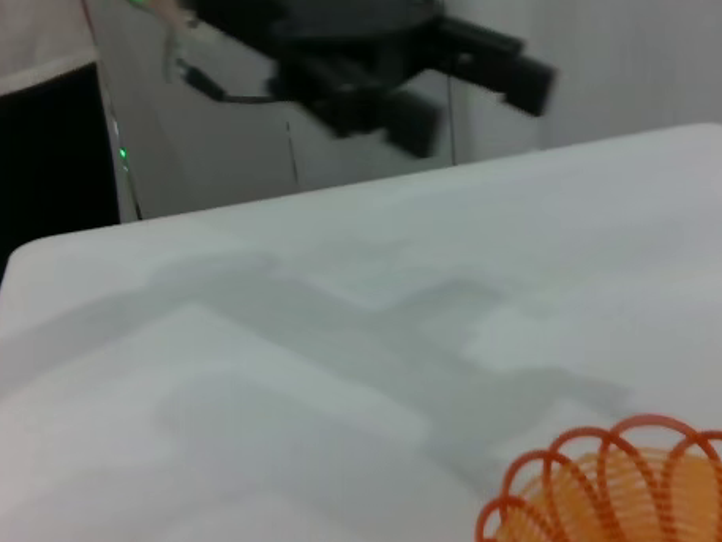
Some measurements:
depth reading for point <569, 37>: 129cm
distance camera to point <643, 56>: 110cm
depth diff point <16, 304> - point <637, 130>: -48cm
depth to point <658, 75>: 107cm
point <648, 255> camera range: 64cm
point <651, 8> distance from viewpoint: 106cm
